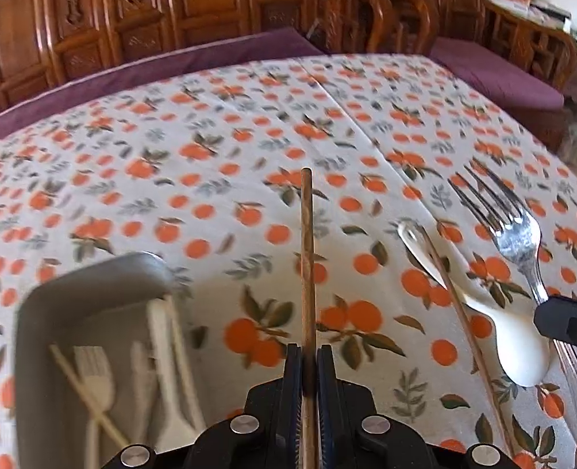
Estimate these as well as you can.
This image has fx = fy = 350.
Relative to the camera, the spot at pixel column 200, row 100 sits at a depth of 20 inches.
The spot at pixel column 285, row 227 appears at a camera distance of 12 inches.
The distance from the spot at pixel column 254, row 225 to the spot at pixel column 541, row 409 is 11 inches.
The camera is separated from the spot at pixel column 254, row 225 by 12 inches.
